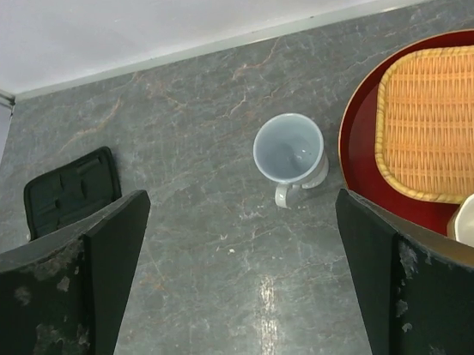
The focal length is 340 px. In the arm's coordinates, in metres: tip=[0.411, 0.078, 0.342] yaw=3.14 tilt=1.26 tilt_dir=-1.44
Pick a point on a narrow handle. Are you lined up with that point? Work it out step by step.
Narrow handle: at (287, 193)
Where the gripper would land, going straight down: (344, 251)
Error right in the image ≈ -0.048 m
Error up in the image ≈ 0.062 m
Image right, in the arm's axes = (cos(yaw), sin(yaw)) = (cos(3.14), sin(3.14)) = (-1.000, 0.002)
Image up, in the arm's axes = (-sin(yaw), cos(yaw)) = (-0.002, -1.000)
Move = error right * image right + error up * image up = -0.048 * (-1.000, 0.002) + 0.062 * (-0.002, -1.000) = (0.048, -0.062) m
Goal = tip + move = (0.411, 0.078) + (0.048, -0.062) = (0.459, 0.016) m
Distance to move = sqrt(0.048^2 + (-0.062)^2) = 0.078 m
Lined up (within 0.02 m)? 0.078 >= 0.02, so no
